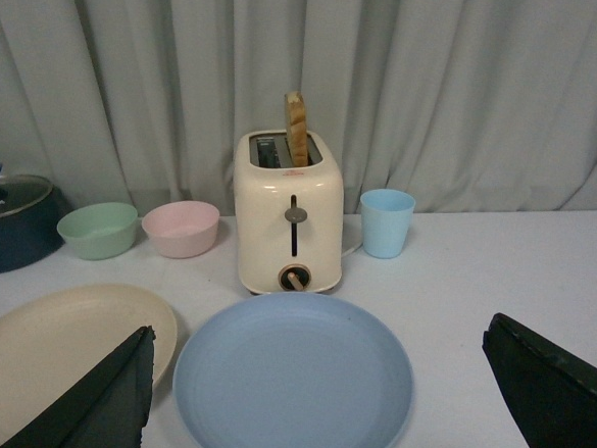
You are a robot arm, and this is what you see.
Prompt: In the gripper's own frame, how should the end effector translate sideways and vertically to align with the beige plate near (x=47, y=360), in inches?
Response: Go 9.8 inches to the left and 10.3 inches down.

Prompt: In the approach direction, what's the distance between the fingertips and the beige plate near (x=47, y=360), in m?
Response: Roughly 0.232 meters ahead of the tips.

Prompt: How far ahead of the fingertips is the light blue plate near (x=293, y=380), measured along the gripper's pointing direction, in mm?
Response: Close to 204 millimeters.

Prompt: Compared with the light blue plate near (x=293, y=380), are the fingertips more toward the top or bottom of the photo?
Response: The fingertips are nearer the top of the photo than the light blue plate near (x=293, y=380).

